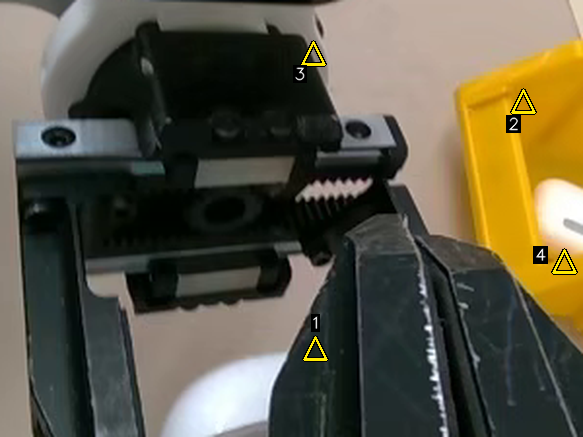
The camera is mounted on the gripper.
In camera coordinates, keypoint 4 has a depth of 30.6 cm.
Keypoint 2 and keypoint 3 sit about 22.9 cm from each other.
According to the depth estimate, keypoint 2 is 36.0 cm from the camera.
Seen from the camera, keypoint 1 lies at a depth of 6.8 cm.
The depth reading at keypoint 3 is 15.9 cm.
